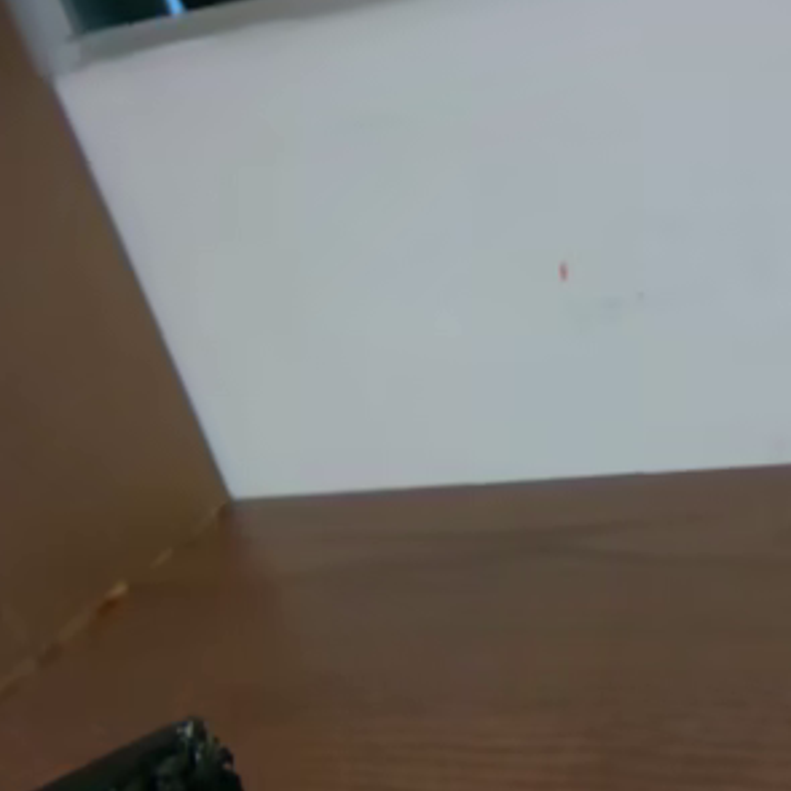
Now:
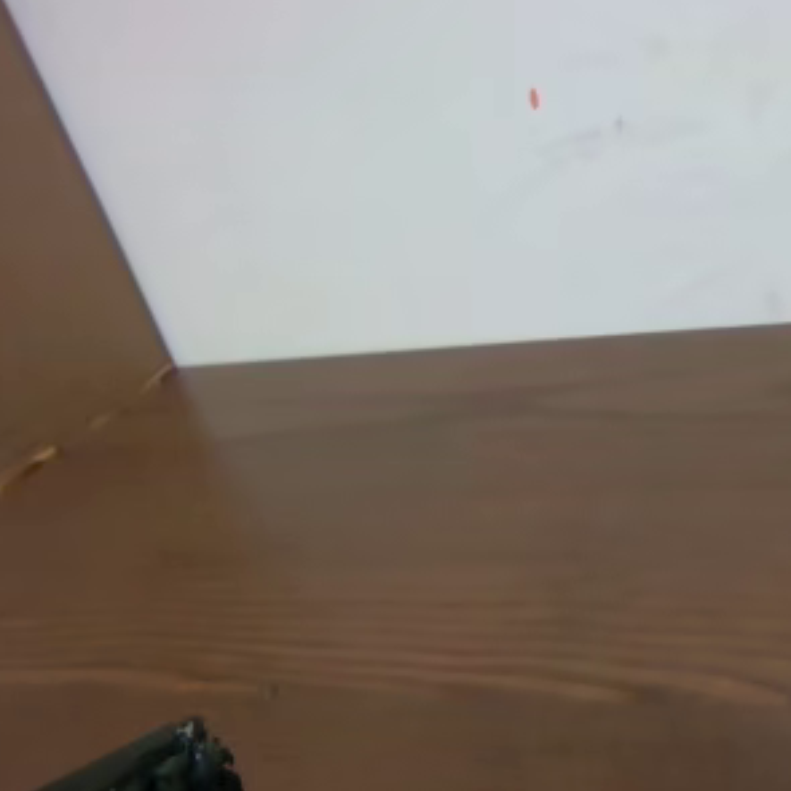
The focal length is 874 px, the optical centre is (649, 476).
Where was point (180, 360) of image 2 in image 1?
[236, 493]
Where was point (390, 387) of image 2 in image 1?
[431, 524]
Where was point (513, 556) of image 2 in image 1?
[553, 702]
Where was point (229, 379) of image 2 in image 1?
[282, 513]
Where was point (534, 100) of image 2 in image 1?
[564, 270]
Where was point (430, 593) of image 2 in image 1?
[480, 739]
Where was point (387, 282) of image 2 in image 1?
[428, 425]
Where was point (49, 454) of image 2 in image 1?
[121, 590]
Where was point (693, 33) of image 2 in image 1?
[706, 216]
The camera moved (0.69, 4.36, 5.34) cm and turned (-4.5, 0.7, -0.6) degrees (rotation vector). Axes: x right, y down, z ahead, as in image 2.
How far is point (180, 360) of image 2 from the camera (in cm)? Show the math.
Match in image 1: (236, 493)
Lens distortion: small
Without the rotation = (236, 493) rotated by (4.5, -0.7, 0.6) degrees = (222, 420)
Parallax in y = 420 - 360 = 60 px
Pixels from centre = 420 - 476 = -56 px
Depth = (focal length · move down - pixels from centre · move ahead) / parallax = (874 · 4.36 - (-56) · 5.34) / 60 = (3810.64 - (-299.04)) / 60 = 4109.68 / 60 = 68.5 cm
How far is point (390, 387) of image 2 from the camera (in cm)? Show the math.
Match in image 1: (431, 524)
Lens distortion: small
Without the rotation = (431, 524) rotated by (4.5, -0.7, 0.6) degrees = (420, 453)
Parallax in y = 453 - 387 = 66 px
Pixels from centre = 453 - 476 = -23 px
Depth = (focal length · move down - pixels from centre · move ahead) / parallax = (874 · 4.36 - (-23) · 5.34) / 66 = (3810.64 - (-122.82)) / 66 = 3933.46 / 66 = 59.6 cm
